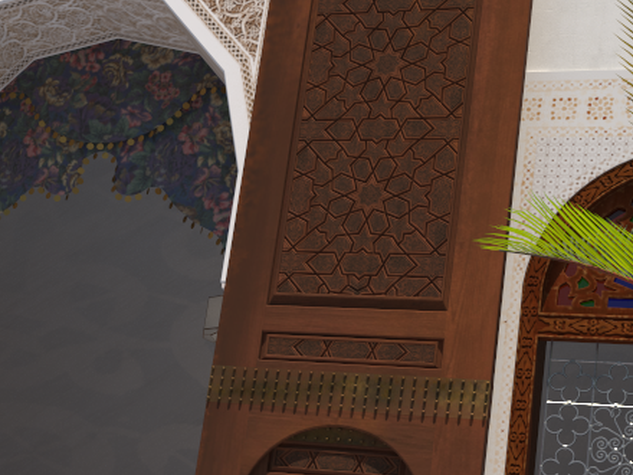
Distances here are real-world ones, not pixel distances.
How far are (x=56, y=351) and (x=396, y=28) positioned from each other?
311 cm

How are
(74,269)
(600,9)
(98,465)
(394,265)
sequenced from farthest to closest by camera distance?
1. (74,269)
2. (98,465)
3. (600,9)
4. (394,265)

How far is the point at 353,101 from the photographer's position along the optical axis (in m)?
2.73

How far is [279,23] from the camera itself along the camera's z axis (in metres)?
2.84

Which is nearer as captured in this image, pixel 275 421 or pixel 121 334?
pixel 275 421

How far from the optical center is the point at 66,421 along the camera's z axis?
5294 millimetres

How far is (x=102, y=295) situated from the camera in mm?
5474

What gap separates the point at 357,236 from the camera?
260 cm

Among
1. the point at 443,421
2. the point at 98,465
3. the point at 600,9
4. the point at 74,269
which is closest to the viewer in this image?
the point at 443,421

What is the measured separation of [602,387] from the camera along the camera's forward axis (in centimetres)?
474

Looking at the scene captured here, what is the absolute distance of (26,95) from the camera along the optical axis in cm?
342

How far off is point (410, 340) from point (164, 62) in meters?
1.20

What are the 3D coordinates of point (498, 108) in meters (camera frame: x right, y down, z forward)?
(0.37, -0.26, 2.62)

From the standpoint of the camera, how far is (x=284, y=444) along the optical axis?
98.2 inches

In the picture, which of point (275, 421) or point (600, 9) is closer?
point (275, 421)

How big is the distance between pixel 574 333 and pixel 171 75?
134cm

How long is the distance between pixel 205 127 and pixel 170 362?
2221 millimetres

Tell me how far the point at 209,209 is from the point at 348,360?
2.52ft

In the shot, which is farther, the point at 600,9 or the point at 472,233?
the point at 600,9

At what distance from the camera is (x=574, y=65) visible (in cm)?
269

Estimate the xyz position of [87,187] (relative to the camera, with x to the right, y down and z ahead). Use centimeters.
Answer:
(-104, -22, 571)

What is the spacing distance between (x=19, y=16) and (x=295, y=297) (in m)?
1.17

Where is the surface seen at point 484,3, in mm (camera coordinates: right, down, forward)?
(346, -480, 2722)
